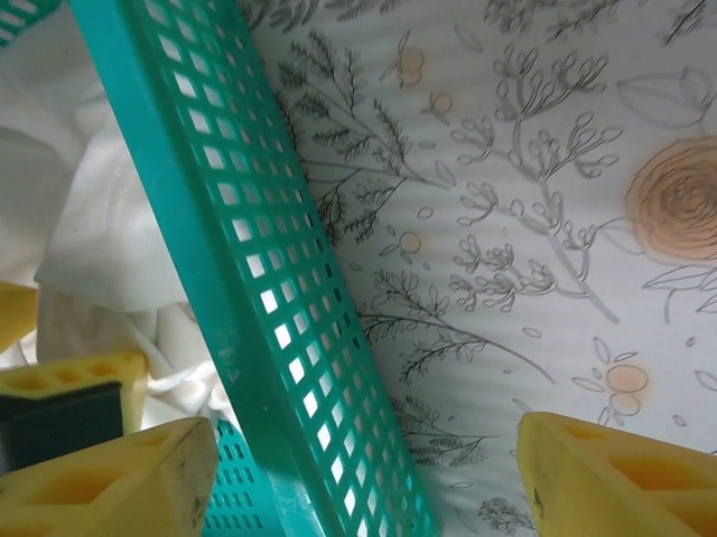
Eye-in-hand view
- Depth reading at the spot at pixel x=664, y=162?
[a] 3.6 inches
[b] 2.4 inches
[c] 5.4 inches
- [c]
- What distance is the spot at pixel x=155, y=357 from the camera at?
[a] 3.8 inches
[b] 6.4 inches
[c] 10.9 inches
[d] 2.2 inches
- [b]
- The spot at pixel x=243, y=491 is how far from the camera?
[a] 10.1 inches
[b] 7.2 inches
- [a]
